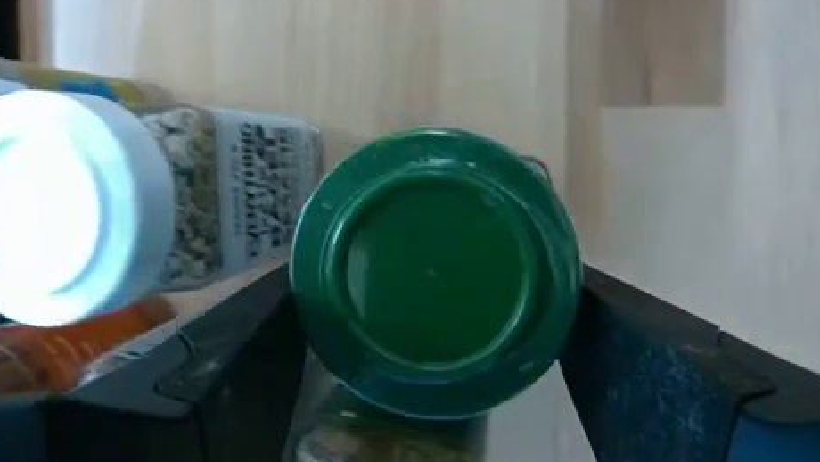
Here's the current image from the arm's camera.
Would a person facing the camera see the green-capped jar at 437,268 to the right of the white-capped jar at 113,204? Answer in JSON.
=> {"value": "no"}
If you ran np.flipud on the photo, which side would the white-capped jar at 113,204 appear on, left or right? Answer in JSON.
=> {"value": "left"}
